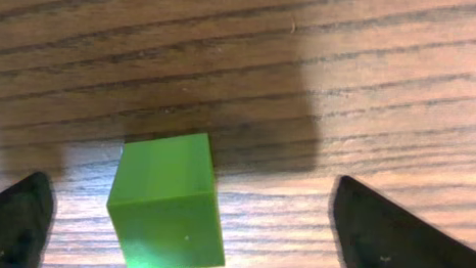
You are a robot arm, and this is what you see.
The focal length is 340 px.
the green cube seen at <163, 212> offset from gripper (L/R): left: 0.7 cm
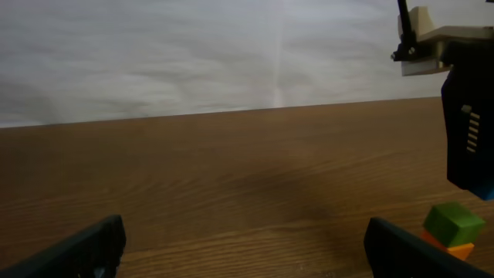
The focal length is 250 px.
the green cube seen at <451, 223> offset from gripper (L/R): right: 17.6 cm
